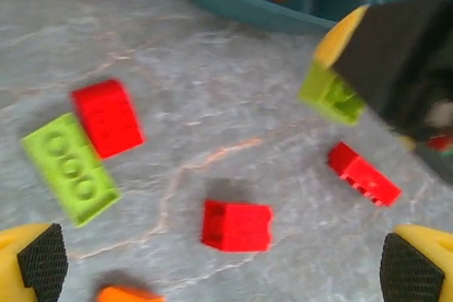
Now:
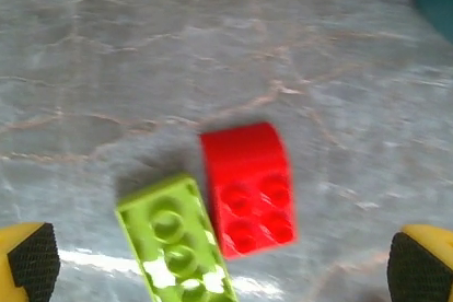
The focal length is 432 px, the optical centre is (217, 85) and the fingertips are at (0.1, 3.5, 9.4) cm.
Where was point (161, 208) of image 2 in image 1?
[51, 137]
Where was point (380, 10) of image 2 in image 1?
[168, 3]
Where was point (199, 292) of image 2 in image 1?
[91, 190]
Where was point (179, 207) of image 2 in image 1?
[64, 135]
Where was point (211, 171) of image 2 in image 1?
[81, 110]
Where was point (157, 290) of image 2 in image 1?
[60, 193]
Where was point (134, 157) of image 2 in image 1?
[27, 112]
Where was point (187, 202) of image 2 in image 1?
[69, 132]
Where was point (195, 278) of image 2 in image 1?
[85, 180]
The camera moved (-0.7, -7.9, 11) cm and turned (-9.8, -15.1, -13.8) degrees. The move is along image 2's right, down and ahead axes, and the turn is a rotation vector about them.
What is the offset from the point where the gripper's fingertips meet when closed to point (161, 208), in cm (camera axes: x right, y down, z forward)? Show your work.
Match in image 1: (51, 137)
Lens distortion: small
Corrected for the turn = (51, 137) rotated by (9.8, 15.1, 13.8) degrees = (173, 37)
Disparity in y = 37 - 208 = -171 px
Pixels from centre = 37 - 85 = -48 px
Depth = (focal length × move down - pixels from centre × move ahead) / disparity = (432 × (-7.9) - (-48) × 11) / (-171) = (-3412.8 - (-528)) / (-171) = -2884.8 / (-171) = 16.9 cm
Right of the camera = (x - centre x) × depth / focal length = (161 - 217) × 16.9 / 432 = -2.2 cm
Down from the camera = (y - centre y) × depth / focal length = (208 - 85) × 16.9 / 432 = 4.8 cm
From the fingertips = (right, down, depth) - fingertips = (-2.2, 4.8, 16.9) - (0.1, 3.5, 9.4) = (-2.3, 1.3, 7.5) cm
Would the fingertips close on that exact spot? no
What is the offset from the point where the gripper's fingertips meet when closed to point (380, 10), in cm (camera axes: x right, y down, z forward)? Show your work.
Match in image 1: (168, 3)
Lens distortion: small
Corrected for the turn = (168, 3) rotated by (9.8, 15.1, 13.8) degrees = (314, -74)
Disparity in y = -74 - 10 = -84 px
Pixels from centre = -74 - 85 = -159 px
Depth = (focal length × move down - pixels from centre × move ahead) / disparity = (432 × (-7.9) - (-159) × 11) / (-84) = (-3412.8 - (-1749)) / (-84) = -1663.8 / (-84) = 19.8 cm
Right of the camera = (x - centre x) × depth / focal length = (380 - 217) × 19.8 / 432 = 7.5 cm
Down from the camera = (y - centre y) × depth / focal length = (10 - 85) × 19.8 / 432 = -3.4 cm
From the fingertips = (right, down, depth) - fingertips = (7.5, -3.4, 19.8) - (0.1, 3.5, 9.4) = (7.4, -6.9, 10.4) cm
Would the fingertips close on that exact spot? no
